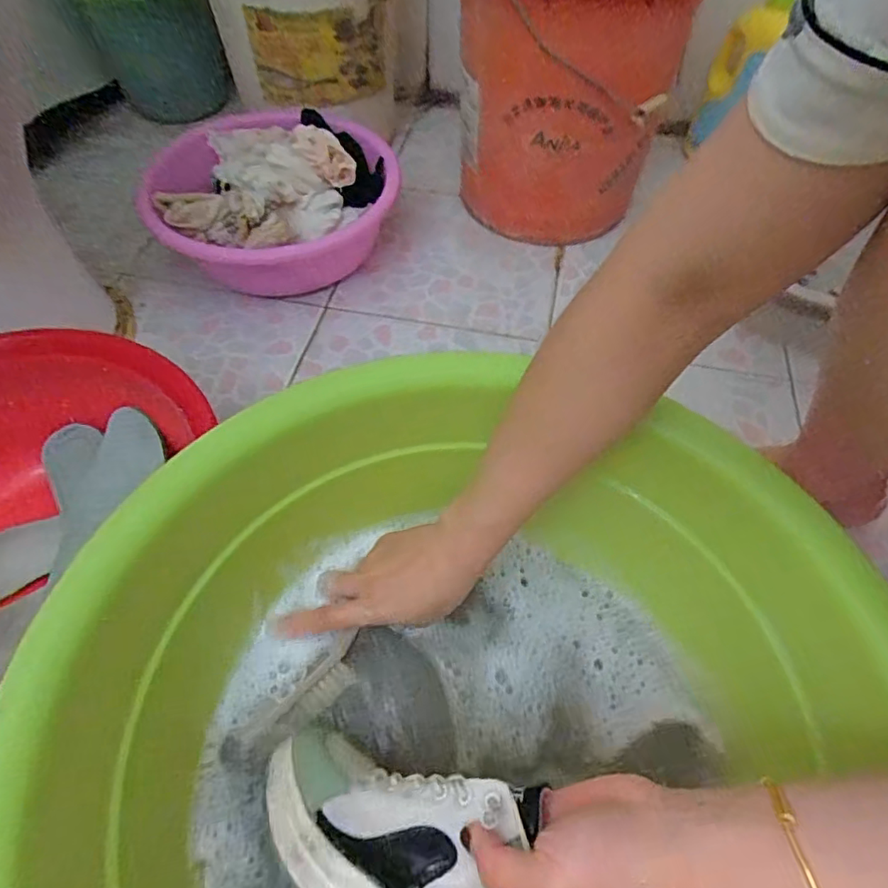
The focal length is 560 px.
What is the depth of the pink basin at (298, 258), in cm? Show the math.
Endpoints: (136, 199), (397, 199)
Real size ≈ 36.2 cm
Apparent size = 397 - 136 = 261 px
Distance from the camera = focal length × real size / apparent size = 560 × 36.2 / 261 = 77.7 cm
